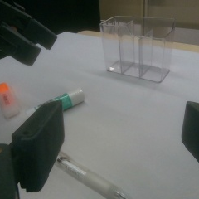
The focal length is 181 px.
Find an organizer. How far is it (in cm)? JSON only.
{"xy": [138, 46], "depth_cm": 32.0}
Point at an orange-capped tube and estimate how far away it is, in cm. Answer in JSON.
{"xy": [6, 99], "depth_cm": 33.2}
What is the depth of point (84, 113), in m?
0.297
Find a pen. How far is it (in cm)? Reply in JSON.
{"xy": [89, 176], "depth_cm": 20.6}
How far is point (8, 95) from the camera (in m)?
0.344
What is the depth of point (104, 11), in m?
1.907
